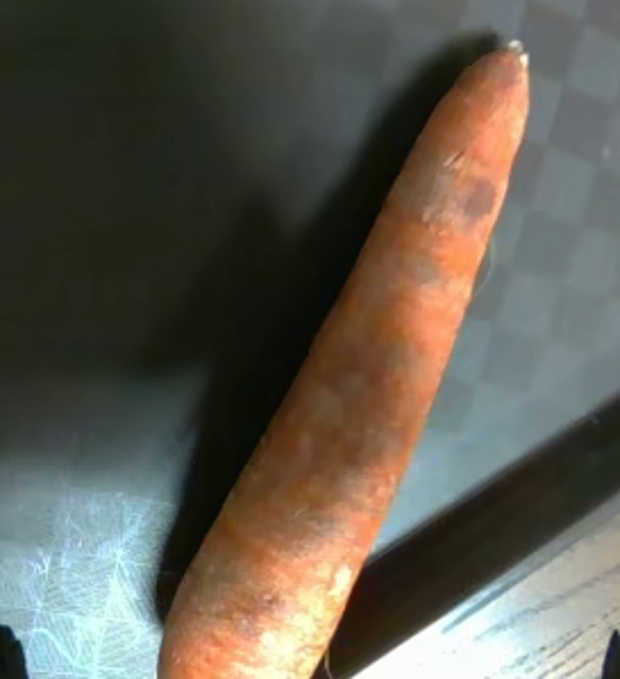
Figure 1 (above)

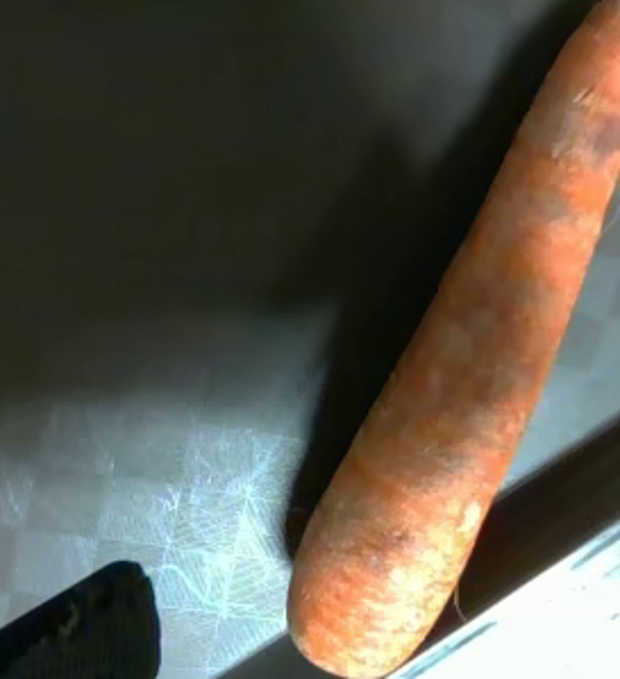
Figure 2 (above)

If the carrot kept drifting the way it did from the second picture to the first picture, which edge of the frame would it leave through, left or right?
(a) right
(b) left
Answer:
b
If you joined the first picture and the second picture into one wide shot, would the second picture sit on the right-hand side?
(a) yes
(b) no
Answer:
b
